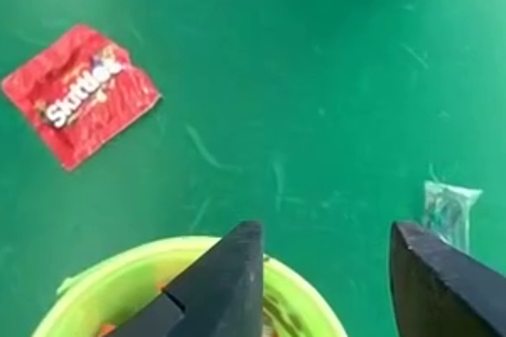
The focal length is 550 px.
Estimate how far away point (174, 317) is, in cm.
6.8
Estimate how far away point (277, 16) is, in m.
0.40
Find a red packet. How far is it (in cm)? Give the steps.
Position in the image: (78, 88)
Endpoints: (35, 126), (128, 54)
Span in the image = √((128 − 35)² + (126 − 54)²) = 118 px
Actual span ≈ 7.7 cm
Distance = focal length × actual span / span in the image = 550 × 7.7 / 118 = 35.9 cm
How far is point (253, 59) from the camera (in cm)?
39.1
